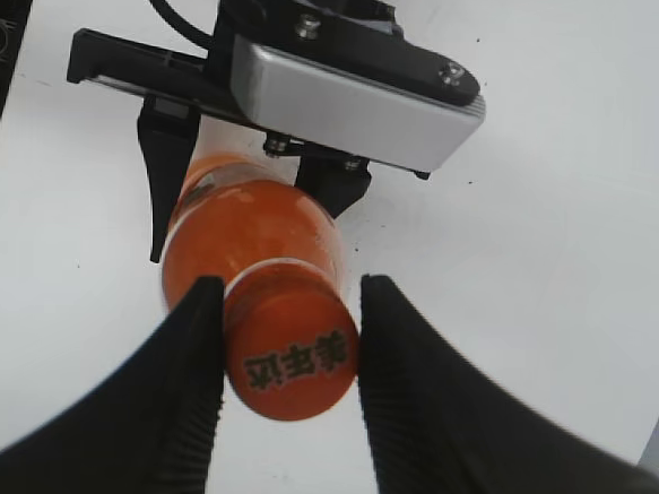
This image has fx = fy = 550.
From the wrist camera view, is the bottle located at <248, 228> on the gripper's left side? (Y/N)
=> Y.
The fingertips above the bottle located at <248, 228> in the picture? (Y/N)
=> N.
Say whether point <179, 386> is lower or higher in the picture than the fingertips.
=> Lower.
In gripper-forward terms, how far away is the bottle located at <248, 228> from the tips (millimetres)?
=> 53 mm.
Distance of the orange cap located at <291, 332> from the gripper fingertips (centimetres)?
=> 0.5 cm.
